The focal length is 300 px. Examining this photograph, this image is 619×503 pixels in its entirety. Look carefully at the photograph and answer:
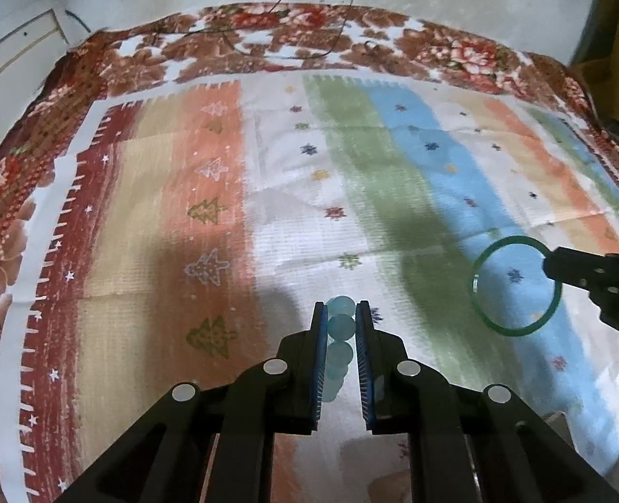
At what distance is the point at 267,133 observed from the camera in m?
0.382

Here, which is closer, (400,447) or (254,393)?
(254,393)

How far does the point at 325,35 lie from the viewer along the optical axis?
0.629 metres

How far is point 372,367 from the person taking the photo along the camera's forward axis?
0.081 m

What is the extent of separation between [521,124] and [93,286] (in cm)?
83.9

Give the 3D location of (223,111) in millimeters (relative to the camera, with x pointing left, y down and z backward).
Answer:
(138, -214, -410)

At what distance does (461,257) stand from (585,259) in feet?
0.523

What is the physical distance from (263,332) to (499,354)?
0.219 m

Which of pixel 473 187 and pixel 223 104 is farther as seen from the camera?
pixel 223 104

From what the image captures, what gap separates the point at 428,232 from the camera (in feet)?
1.007

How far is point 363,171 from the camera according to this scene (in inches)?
13.87

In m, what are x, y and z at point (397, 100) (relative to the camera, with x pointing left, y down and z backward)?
(-0.159, -0.279, -0.479)

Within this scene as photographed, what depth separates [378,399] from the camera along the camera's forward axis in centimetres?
7.0

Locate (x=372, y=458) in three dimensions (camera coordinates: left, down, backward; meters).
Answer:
(-0.042, 0.155, -0.176)

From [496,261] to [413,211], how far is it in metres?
0.115

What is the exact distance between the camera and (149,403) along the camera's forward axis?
0.610ft

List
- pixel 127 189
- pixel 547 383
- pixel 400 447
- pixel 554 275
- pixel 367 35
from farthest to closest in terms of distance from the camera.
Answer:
pixel 367 35 > pixel 127 189 > pixel 547 383 > pixel 400 447 > pixel 554 275

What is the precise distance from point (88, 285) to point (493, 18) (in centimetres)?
135.3

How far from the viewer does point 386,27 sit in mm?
662

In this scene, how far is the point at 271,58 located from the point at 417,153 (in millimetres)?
396

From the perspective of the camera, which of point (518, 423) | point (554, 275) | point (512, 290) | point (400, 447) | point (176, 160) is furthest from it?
point (176, 160)

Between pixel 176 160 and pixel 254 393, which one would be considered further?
pixel 176 160

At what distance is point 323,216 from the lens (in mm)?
305
